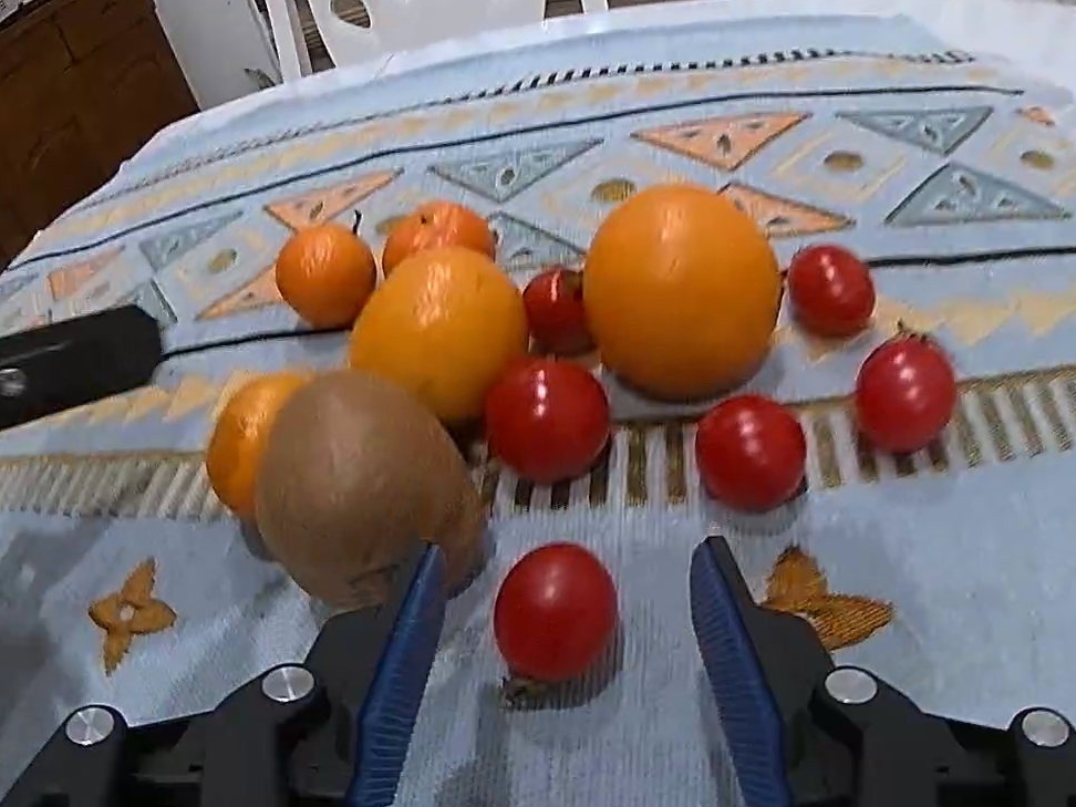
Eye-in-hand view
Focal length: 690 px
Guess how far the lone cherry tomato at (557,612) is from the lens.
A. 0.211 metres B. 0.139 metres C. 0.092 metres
B. 0.139 metres
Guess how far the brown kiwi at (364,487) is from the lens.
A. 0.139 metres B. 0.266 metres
A. 0.139 metres
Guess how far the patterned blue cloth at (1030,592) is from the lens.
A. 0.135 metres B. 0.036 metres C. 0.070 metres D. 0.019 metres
A. 0.135 metres
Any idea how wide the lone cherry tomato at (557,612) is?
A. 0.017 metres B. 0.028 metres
B. 0.028 metres
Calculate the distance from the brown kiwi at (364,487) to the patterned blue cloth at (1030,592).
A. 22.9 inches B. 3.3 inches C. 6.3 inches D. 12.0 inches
C. 6.3 inches
